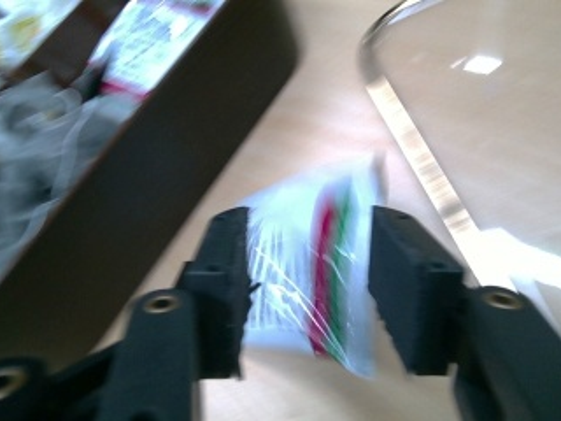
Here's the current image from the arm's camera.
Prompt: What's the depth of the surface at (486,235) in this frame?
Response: 14.9 centimetres

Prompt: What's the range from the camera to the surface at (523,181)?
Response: 15.4 centimetres

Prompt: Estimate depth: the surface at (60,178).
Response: 16.9 centimetres

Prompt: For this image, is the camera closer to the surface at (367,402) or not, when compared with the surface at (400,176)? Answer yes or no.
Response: yes

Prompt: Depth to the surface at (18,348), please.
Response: 14.5 centimetres

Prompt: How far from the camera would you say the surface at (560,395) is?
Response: 4.8 centimetres

